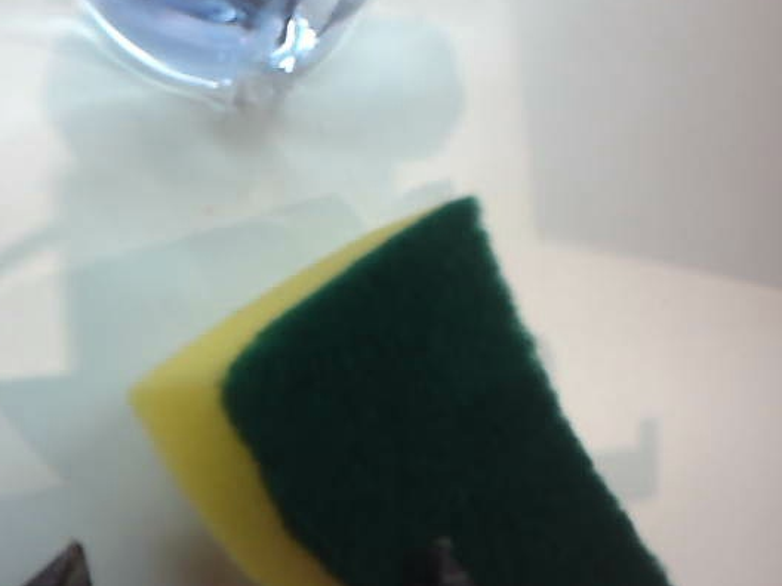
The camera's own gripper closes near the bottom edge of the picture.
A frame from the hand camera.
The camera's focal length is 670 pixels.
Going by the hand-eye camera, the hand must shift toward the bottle up.
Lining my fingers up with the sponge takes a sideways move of 0.7 inches right.
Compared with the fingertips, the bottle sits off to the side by 0.4 inches left.
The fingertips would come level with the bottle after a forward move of 2.7 inches.
